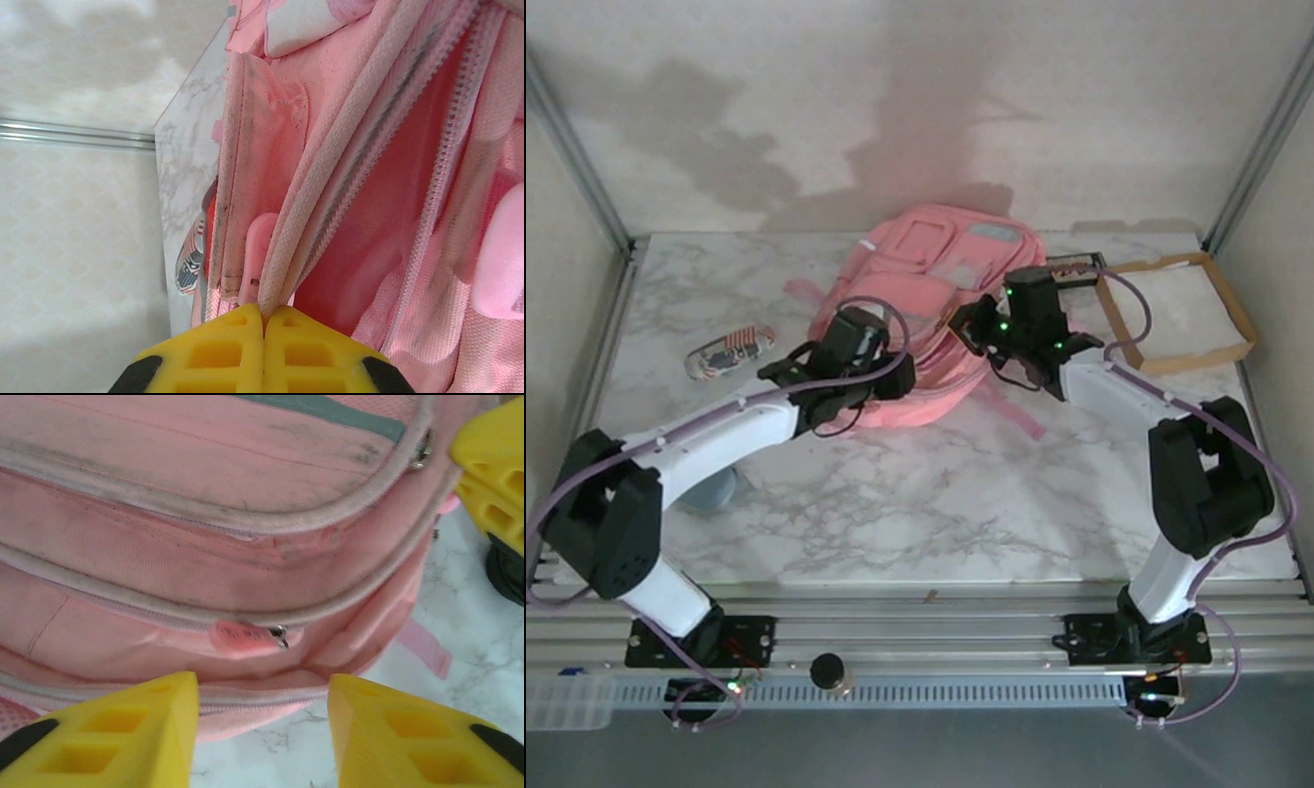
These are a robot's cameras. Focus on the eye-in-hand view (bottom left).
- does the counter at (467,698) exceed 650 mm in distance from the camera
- No
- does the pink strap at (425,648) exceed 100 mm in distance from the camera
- Yes
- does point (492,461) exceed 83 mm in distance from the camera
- Yes
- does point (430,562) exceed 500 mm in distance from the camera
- No
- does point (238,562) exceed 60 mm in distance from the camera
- Yes
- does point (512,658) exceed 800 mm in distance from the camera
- No
